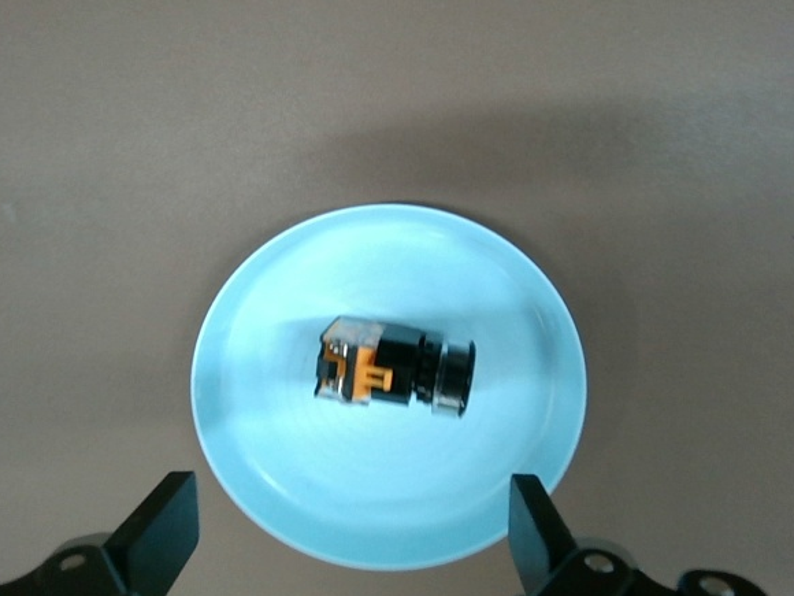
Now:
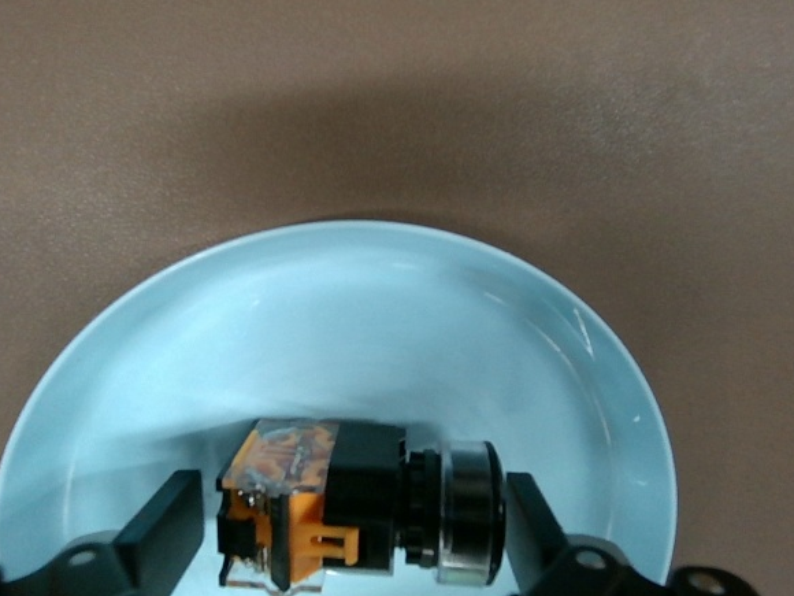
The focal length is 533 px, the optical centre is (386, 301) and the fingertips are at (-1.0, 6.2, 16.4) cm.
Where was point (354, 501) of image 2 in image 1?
[391, 357]
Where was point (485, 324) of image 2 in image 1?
[480, 274]
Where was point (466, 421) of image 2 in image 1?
[462, 331]
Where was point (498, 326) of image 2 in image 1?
[488, 277]
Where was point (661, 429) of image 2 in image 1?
[580, 350]
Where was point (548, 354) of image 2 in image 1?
[517, 297]
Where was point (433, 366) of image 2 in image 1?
[446, 296]
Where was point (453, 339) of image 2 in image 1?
[460, 281]
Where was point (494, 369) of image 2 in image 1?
[483, 302]
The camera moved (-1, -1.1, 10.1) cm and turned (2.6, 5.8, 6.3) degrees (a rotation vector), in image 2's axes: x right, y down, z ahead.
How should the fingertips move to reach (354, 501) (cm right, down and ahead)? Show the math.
Match in image 1: (391, 357)
Lens distortion: small
With the camera's turn undone = (391, 357) rotated by (-2.6, -5.8, -6.3) degrees = (344, 384)
Disparity in y = 384 - 501 = -117 px
Pixels from centre = 384 - 301 = 83 px
Depth = (focal length * move down - pixels from centre * move ahead) / disparity = (533 * (-1.1) - 83 * 10.1) / (-117) = (-586.3 - 838.3) / (-117) = -1424.6 / (-117) = 12.2 cm
Right of the camera = (x - centre x) * depth / focal length = (354 - 386) * 12.2 / 533 = -0.7 cm
Down from the camera = (y - centre y) * depth / focal length = (501 - 301) * 12.2 / 533 = 4.6 cm
Offset = (right, down, depth) - fingertips = (-0.7, 4.6, 12.2) - (-1.0, 6.2, 16.4) = (0.3, -1.6, -4.2) cm
Would closing now pinch that exact spot? no
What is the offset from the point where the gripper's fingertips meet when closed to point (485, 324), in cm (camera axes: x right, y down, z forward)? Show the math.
Match in image 1: (480, 274)
Lens distortion: small
With the camera's turn undone = (480, 274) rotated by (-2.6, -5.8, -6.3) degrees = (423, 291)
Disparity in x = 423 - 485 = -62 px
Pixels from centre = 423 - 386 = 37 px
Depth = (focal length * move right - pixels from centre * move ahead) / disparity = (533 * (-1) - 37 * 10.1) / (-62) = (-533 - 373.7) / (-62) = -906.7 / (-62) = 14.6 cm
Right of the camera = (x - centre x) * depth / focal length = (485 - 386) * 14.6 / 533 = 2.7 cm
Down from the camera = (y - centre y) * depth / focal length = (324 - 301) * 14.6 / 533 = 0.6 cm
Offset = (right, down, depth) - fingertips = (2.7, 0.6, 14.6) - (-1.0, 6.2, 16.4) = (3.7, -5.6, -1.8) cm
Would closing now pinch that exact spot? no
